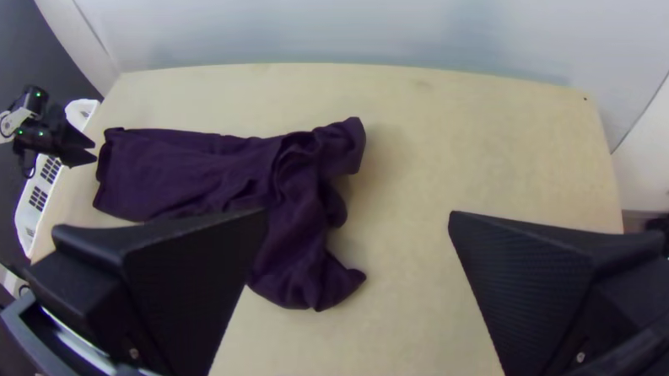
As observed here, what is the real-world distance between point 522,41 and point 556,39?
0.242ft

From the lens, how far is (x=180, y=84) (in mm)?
560

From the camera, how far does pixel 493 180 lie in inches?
12.63

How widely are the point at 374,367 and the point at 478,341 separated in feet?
0.364

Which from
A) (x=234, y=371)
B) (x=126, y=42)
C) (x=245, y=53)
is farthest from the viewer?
(x=126, y=42)

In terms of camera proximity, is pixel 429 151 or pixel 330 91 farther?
pixel 330 91

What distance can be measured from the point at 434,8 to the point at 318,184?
387mm

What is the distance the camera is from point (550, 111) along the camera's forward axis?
0.338 meters

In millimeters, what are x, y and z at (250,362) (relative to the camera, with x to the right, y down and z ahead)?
(-103, 210, 289)

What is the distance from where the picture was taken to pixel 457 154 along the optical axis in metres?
0.348

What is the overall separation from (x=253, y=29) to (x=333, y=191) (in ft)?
1.608

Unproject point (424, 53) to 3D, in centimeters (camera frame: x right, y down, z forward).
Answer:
(18.2, -27.1, 52.3)

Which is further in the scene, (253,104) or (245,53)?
(245,53)

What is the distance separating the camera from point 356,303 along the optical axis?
0.983 feet

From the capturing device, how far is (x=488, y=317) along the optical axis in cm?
7.7

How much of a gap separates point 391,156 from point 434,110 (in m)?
0.099

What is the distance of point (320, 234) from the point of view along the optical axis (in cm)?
30.6

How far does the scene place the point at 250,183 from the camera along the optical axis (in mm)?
326

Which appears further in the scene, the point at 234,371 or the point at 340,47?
the point at 340,47

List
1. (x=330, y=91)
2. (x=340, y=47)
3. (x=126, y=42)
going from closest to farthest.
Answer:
1. (x=330, y=91)
2. (x=340, y=47)
3. (x=126, y=42)

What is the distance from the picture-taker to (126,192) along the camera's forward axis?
429 mm

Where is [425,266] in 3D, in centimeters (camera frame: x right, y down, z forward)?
(9.7, 8.9, 29.9)

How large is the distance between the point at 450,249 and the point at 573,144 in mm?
243
